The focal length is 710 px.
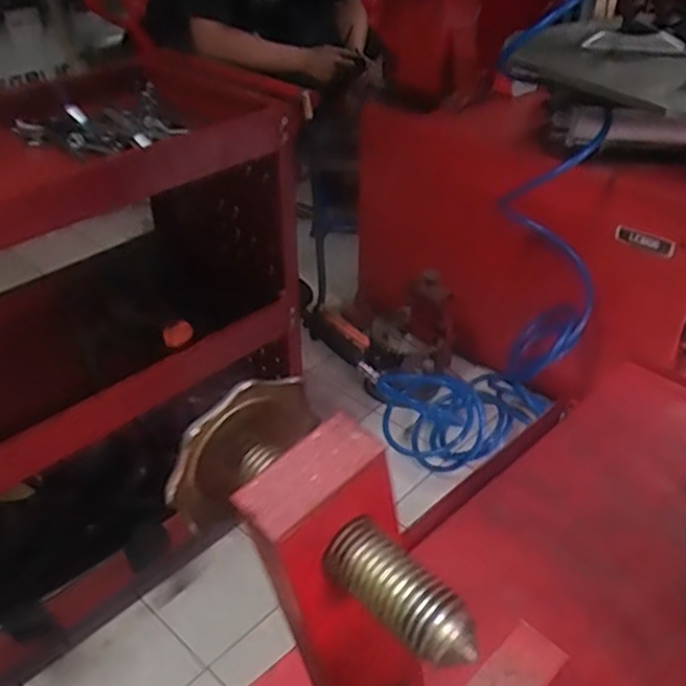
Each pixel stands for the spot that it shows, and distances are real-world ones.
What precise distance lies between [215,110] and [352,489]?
78.5 cm

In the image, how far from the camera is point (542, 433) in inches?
29.43

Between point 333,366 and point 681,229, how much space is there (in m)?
0.795

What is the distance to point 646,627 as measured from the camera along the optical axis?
0.582 meters

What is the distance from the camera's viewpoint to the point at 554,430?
0.761m

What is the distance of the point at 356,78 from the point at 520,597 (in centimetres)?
170.1

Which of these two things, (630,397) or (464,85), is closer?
(630,397)

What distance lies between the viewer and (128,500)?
1.151 m

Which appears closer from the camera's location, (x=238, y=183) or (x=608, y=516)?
(x=608, y=516)

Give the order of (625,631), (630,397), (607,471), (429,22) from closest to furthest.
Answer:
(625,631) < (607,471) < (630,397) < (429,22)

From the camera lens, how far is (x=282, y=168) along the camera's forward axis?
101.6cm

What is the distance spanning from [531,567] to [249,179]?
2.445 feet

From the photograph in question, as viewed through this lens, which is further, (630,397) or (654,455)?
(630,397)

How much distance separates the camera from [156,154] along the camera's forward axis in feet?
2.866

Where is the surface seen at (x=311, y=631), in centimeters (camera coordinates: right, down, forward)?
(-0.9, 8.5, 20.9)

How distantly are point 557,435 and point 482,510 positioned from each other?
14.6cm

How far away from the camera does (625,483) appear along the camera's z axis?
71.4 centimetres

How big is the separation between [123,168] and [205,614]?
70.8 cm

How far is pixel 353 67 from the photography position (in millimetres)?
1960

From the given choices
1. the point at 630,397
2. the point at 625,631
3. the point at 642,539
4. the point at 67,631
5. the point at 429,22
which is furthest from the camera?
the point at 429,22

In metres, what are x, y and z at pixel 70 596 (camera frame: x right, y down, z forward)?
(-0.404, 0.376, 1.053)

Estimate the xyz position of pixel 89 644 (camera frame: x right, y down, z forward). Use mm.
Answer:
(-396, 471, 1108)

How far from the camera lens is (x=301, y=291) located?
119.8 centimetres
